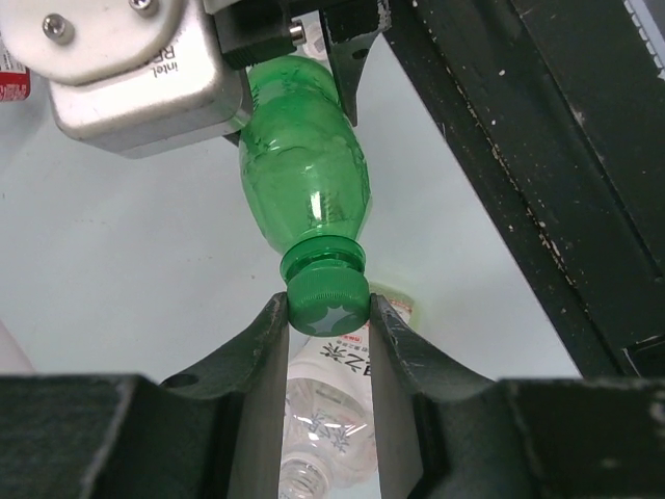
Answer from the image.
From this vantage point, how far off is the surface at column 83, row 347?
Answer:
approx. 0.59 m
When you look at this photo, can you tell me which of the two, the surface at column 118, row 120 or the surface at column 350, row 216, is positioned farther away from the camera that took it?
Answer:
the surface at column 350, row 216
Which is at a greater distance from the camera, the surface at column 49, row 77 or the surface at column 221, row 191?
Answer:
the surface at column 221, row 191
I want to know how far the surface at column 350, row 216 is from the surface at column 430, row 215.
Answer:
approx. 0.23 m
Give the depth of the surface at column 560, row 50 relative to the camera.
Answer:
approx. 0.31 m
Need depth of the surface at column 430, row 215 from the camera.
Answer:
approx. 0.38 m
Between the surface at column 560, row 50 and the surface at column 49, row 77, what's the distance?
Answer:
approx. 0.34 m
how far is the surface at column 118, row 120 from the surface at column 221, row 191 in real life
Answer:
approx. 0.36 m
